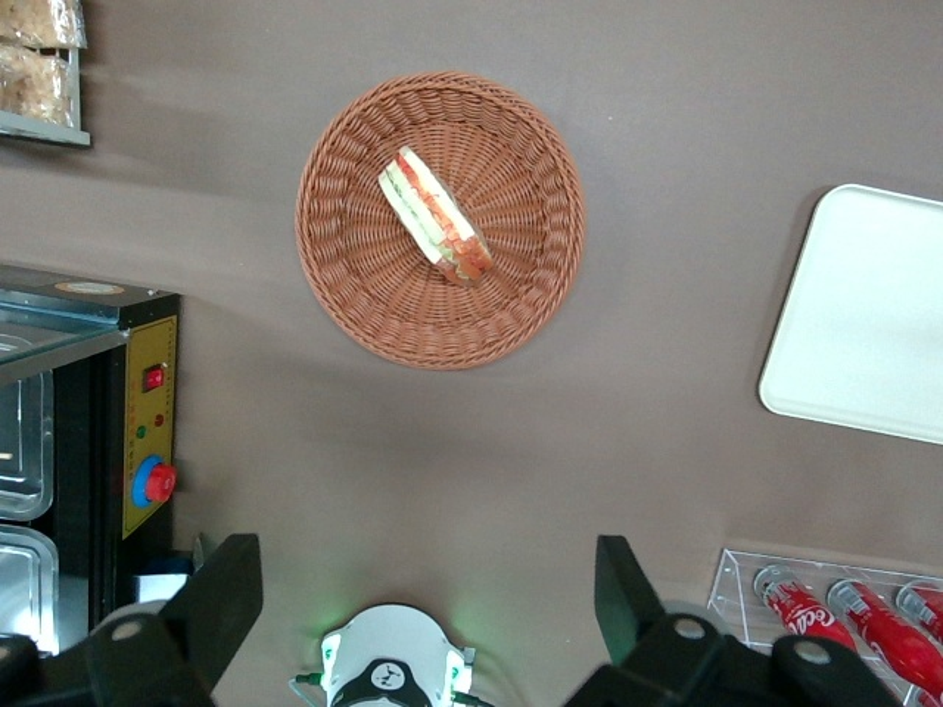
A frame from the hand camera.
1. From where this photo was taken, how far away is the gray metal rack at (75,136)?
579 mm
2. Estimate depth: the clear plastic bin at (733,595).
733 mm
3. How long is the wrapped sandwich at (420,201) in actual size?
147 mm
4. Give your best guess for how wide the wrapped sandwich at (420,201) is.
50 mm
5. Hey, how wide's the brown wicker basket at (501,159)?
290 mm
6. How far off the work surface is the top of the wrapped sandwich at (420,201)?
128 mm
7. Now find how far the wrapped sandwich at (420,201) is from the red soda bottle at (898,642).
696 mm
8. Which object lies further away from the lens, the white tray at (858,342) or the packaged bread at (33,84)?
The white tray
